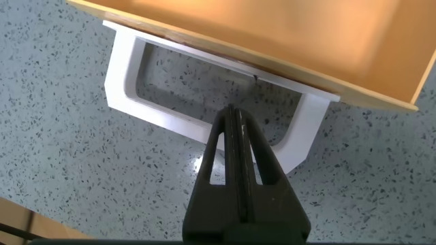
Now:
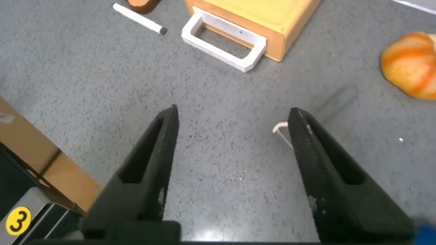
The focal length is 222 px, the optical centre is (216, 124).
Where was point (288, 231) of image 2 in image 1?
out of view
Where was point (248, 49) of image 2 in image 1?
out of view
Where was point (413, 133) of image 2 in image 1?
out of view
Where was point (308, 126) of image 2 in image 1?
on the gripper
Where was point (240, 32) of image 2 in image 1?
out of view
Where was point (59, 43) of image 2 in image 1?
out of view
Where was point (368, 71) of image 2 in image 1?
out of view
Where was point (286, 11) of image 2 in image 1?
out of view
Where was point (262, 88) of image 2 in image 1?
out of view
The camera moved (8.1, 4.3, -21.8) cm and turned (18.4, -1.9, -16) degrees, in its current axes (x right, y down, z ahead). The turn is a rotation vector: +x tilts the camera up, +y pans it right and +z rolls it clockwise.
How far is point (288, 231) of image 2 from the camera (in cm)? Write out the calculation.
In image 1: out of view, so can't triangulate
Estimated depth ≈ 31.5 cm
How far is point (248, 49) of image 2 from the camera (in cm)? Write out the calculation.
In image 1: out of view, so can't triangulate
Estimated depth ≈ 40.6 cm
